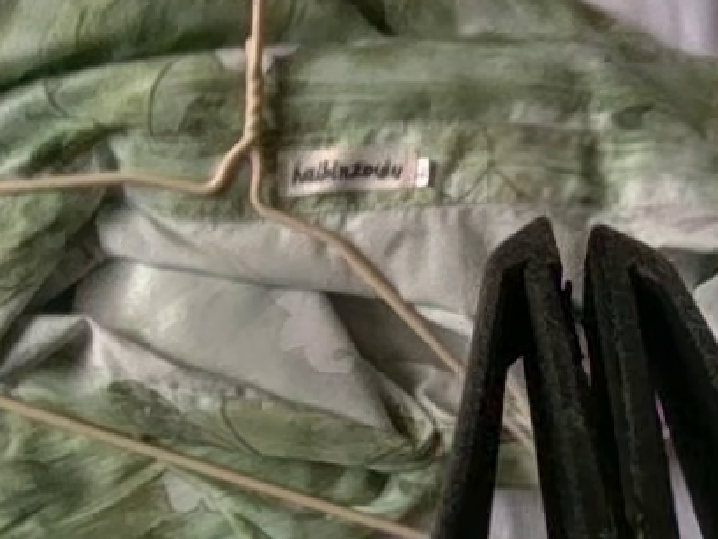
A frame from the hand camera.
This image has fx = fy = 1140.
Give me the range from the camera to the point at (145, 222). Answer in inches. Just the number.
16.8
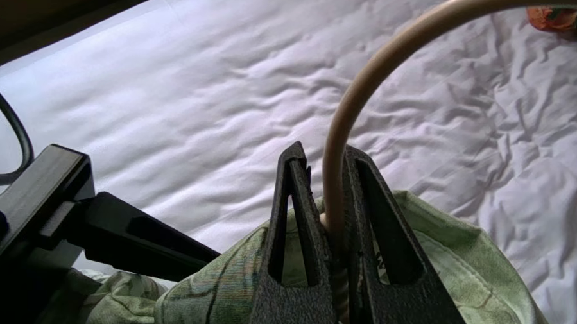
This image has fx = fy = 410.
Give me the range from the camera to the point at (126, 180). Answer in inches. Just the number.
22.1
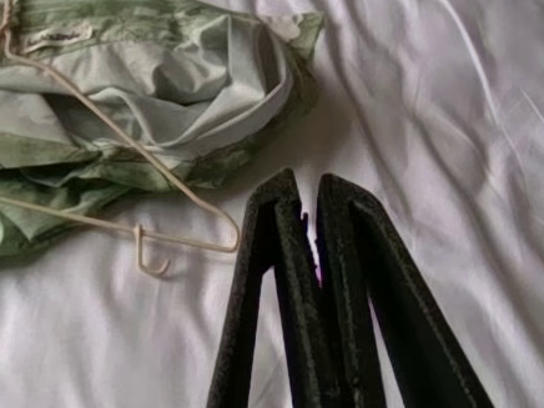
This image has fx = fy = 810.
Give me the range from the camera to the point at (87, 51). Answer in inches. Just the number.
22.8
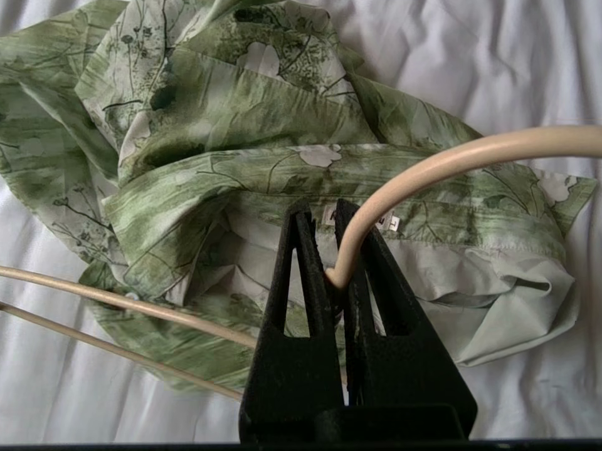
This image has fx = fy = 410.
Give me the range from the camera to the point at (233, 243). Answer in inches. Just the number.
12.2
